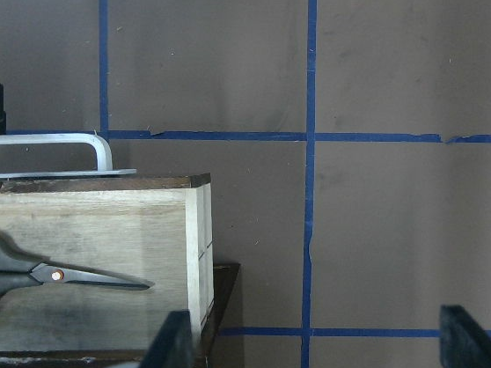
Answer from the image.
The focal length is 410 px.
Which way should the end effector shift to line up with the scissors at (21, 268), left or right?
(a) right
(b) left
(b)

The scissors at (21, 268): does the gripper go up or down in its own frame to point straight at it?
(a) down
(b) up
(a)

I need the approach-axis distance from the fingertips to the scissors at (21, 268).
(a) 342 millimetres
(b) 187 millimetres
(b)

